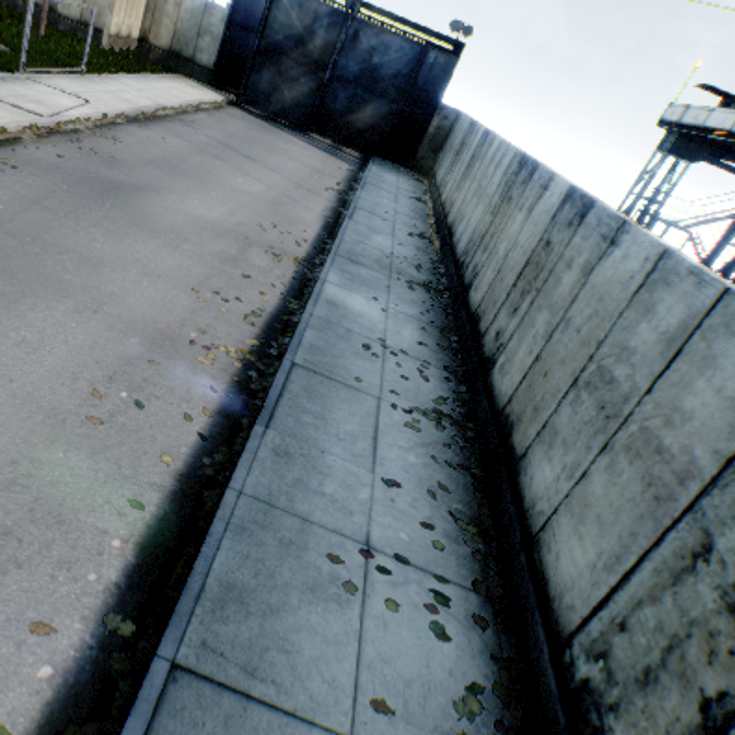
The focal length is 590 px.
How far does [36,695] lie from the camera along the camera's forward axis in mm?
3681

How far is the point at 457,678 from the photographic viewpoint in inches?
201

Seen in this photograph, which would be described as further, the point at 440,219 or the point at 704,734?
the point at 440,219

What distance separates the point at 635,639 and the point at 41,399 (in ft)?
18.4

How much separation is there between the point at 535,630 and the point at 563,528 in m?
0.93

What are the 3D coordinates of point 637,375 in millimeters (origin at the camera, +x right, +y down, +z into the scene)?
(2364, 55, 5690)

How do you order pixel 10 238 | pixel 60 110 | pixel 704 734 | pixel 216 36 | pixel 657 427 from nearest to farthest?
pixel 704 734, pixel 657 427, pixel 10 238, pixel 60 110, pixel 216 36

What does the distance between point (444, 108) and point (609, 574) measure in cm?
2803

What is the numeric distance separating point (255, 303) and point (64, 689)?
6.96m

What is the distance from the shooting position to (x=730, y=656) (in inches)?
147

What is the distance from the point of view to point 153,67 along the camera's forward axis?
26.6 meters

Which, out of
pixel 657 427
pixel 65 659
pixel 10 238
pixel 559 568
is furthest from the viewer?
pixel 10 238

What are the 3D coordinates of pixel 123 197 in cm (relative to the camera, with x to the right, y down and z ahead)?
(-508, -353, 1158)

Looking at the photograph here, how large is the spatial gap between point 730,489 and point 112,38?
99.0 feet

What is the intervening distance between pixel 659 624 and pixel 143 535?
3.94 m

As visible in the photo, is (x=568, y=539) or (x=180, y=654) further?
(x=568, y=539)

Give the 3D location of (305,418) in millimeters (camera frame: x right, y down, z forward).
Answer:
(-805, 615, 7317)

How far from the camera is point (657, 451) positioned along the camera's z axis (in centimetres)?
501

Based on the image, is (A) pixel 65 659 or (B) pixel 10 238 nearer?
(A) pixel 65 659

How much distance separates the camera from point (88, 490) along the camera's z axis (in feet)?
17.0

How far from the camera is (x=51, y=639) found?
13.1 feet

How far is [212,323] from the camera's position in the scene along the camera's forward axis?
8.73m

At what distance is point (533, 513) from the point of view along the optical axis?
6457 millimetres
